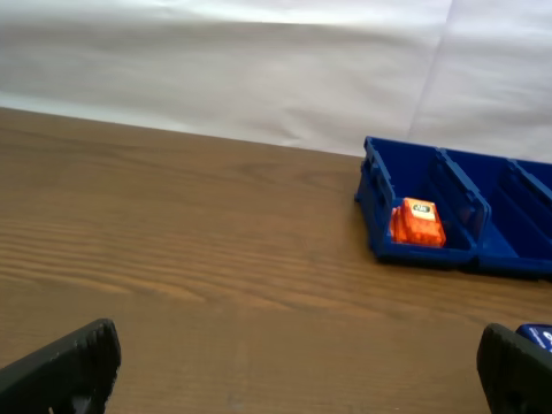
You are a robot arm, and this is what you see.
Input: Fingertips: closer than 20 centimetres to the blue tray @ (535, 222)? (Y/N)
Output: N
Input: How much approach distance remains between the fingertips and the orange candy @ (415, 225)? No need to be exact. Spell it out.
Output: twenty-seven centimetres
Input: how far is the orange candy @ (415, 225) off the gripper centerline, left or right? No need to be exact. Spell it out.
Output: eleven centimetres right
